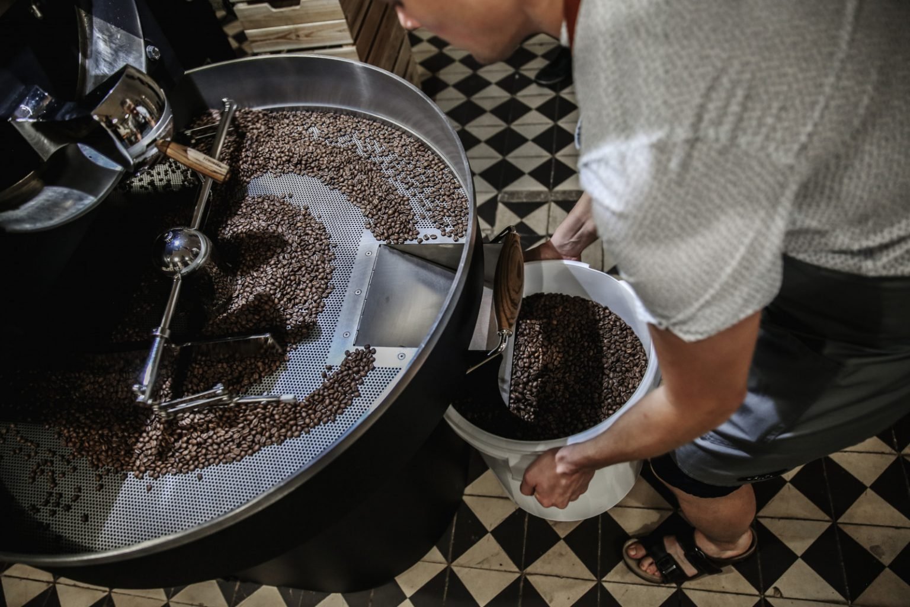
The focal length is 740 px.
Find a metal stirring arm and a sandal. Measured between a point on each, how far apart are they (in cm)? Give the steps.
Metal stirring arm: pixel (171, 306), depth ≈ 112.9 cm
Sandal: pixel (670, 562), depth ≈ 136.5 cm
Offset in the image plane ≈ 96.3 cm
Depth offset = 136.5 - 112.9 = 23.6 cm
Straight-line distance = √(offset in the image plane² + depth offset²) = √(96.3² + 23.6²) = 99.1 cm
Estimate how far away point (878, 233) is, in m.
0.734
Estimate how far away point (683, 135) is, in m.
0.659
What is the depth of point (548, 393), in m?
1.347
